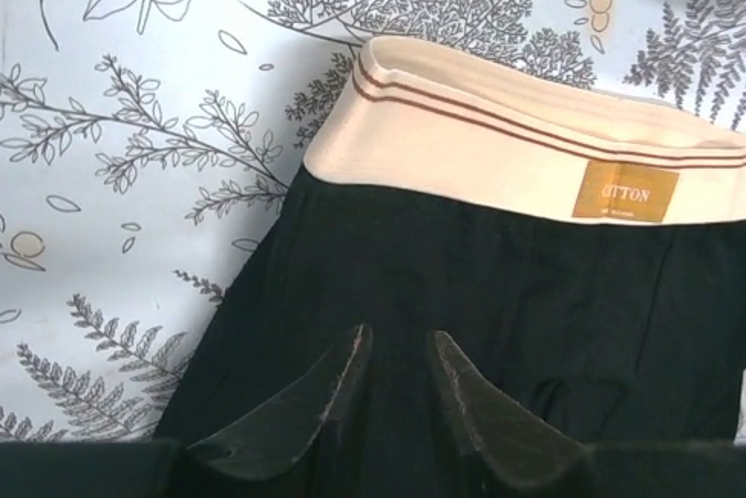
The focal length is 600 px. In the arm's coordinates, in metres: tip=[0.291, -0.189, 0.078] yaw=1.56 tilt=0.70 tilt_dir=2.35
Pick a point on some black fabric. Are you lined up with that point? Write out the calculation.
Black fabric: at (621, 330)
Where the gripper would land, going straight down: (307, 265)
Error right in the picture: about 0.149 m
Error up in the picture: about -0.061 m
Picture right, in the arm's axes = (cos(yaw), sin(yaw)) = (cos(1.56), sin(1.56)) = (0.011, 1.000)
Picture up, in the arm's axes = (-sin(yaw), cos(yaw)) = (-1.000, 0.011)
Move = error right * picture right + error up * picture up = 0.149 * (0.011, 1.000) + (-0.061) * (-1.000, 0.011) = (0.063, 0.148) m
New position = tip + move = (0.291, -0.189) + (0.063, 0.148) = (0.354, -0.041) m
Distance to move = sqrt(0.063^2 + 0.148^2) = 0.161 m
Lined up (within 0.02 m)? 0.161 >= 0.02, so no
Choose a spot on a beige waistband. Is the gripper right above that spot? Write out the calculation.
Beige waistband: at (431, 118)
Where the gripper would land, going straight down: (307, 265)
Error right in the picture: about 0.038 m
Error up in the picture: about 0.045 m
Picture right, in the arm's axes = (cos(yaw), sin(yaw)) = (cos(1.56), sin(1.56)) = (0.011, 1.000)
Picture up, in the arm's axes = (-sin(yaw), cos(yaw)) = (-1.000, 0.011)
Move = error right * picture right + error up * picture up = 0.038 * (0.011, 1.000) + 0.045 * (-1.000, 0.011) = (-0.045, 0.038) m
New position = tip + move = (0.291, -0.189) + (-0.045, 0.038) = (0.246, -0.151) m
Distance to move = sqrt((-0.045)^2 + 0.038^2) = 0.059 m
Lined up (within 0.02 m)? 0.059 >= 0.02, so no
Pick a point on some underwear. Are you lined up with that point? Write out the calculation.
Underwear: at (604, 245)
Where the gripper would land, going straight down: (307, 265)
Error right in the picture: about 0.132 m
Error up in the picture: about -0.017 m (as if seen from straight overhead; perspective puts the point's pixel above the landing spot)
Picture right, in the arm's axes = (cos(yaw), sin(yaw)) = (cos(1.56), sin(1.56)) = (0.011, 1.000)
Picture up, in the arm's axes = (-sin(yaw), cos(yaw)) = (-1.000, 0.011)
Move = error right * picture right + error up * picture up = 0.132 * (0.011, 1.000) + (-0.017) * (-1.000, 0.011) = (0.018, 0.132) m
New position = tip + move = (0.291, -0.189) + (0.018, 0.132) = (0.309, -0.057) m
Distance to move = sqrt(0.018^2 + 0.132^2) = 0.133 m
Lined up (within 0.02 m)? 0.133 >= 0.02, so no
